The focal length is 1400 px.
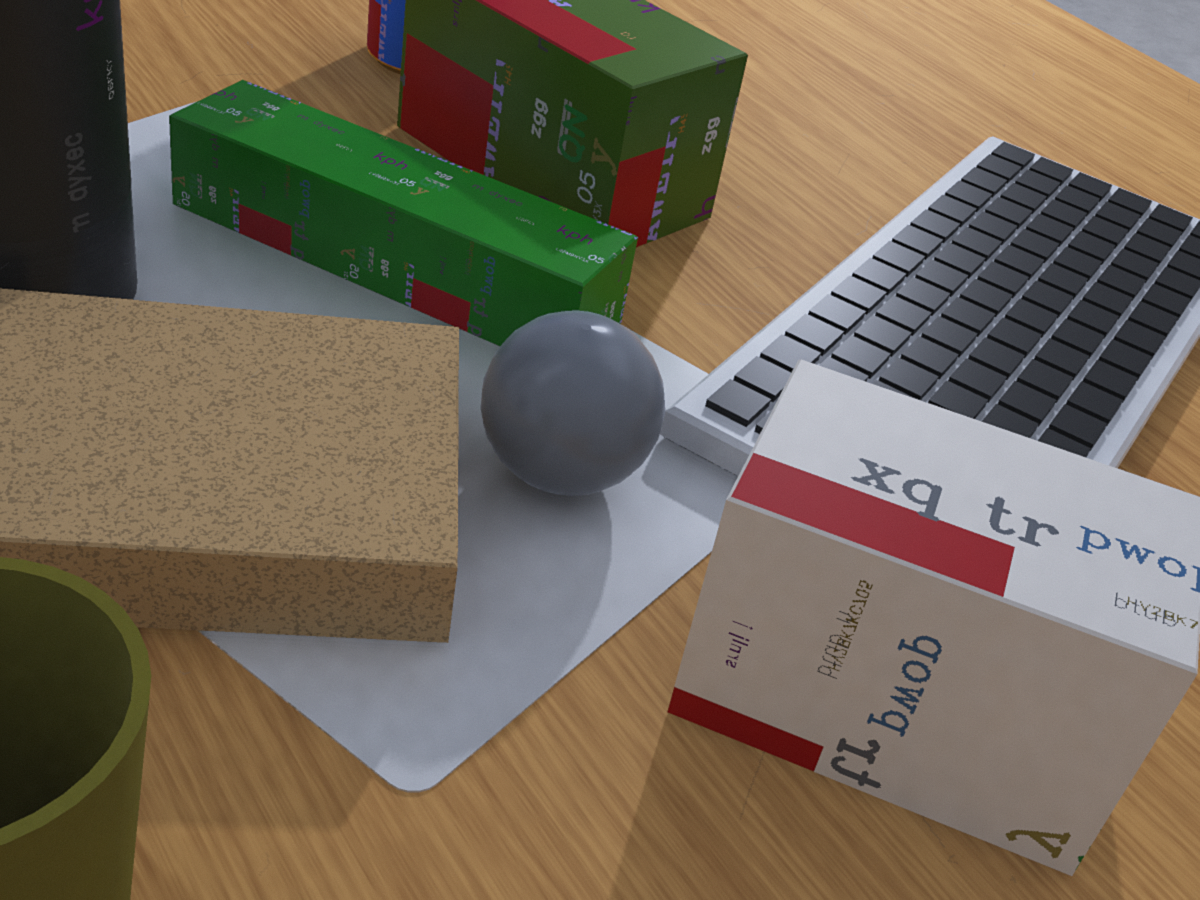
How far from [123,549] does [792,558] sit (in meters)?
0.168

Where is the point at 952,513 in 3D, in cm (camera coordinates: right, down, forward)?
(8.5, 1.5, 33.9)

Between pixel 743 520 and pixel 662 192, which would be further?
pixel 662 192

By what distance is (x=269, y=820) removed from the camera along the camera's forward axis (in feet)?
1.099

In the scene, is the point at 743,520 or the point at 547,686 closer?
the point at 743,520

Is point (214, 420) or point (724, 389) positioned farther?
point (724, 389)

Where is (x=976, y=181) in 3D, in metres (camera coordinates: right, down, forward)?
(0.167, -0.119, 0.624)

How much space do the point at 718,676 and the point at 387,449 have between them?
114 mm

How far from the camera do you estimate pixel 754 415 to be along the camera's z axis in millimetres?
463

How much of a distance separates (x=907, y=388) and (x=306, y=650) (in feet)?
0.751

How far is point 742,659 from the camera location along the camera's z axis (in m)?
0.358

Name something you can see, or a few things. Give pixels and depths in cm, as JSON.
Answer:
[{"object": "box", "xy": [945, 615], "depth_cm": 32.6}]

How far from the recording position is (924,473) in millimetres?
350

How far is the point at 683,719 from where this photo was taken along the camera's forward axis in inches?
14.93

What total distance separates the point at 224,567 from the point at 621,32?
0.942ft

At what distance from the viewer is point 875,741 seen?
0.357 m

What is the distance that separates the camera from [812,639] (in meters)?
0.346

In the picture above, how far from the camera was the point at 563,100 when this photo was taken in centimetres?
53.7
